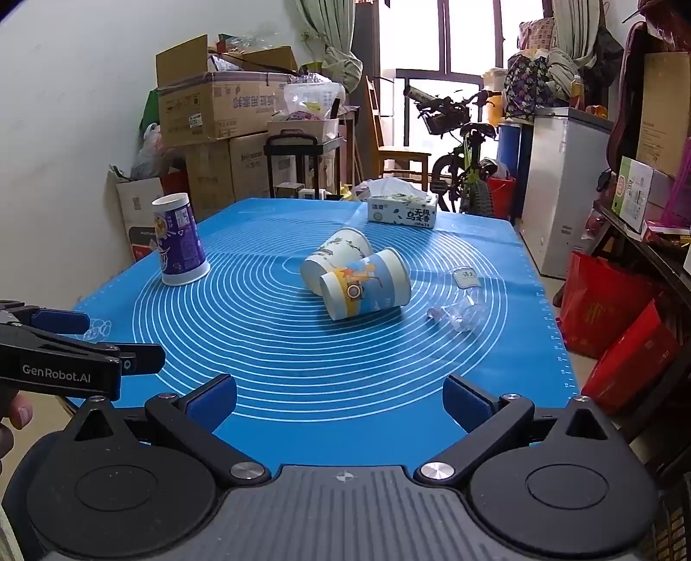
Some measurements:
The real-world width of the tissue box near [392, 209] is close to 2.2 in.
The direct distance between the purple cup near [181, 254] and the bicycle near [445, 115] works out to 58.3 in.
Of the two, the purple cup near [181, 254] and the tissue box near [392, 209], the one nearest the camera is the purple cup.
Measured end to end, the tissue box near [392, 209] is approximately 5.3 in.
Between the white cup near [349, 244] and the bicycle, the more distant from the lens is the bicycle.
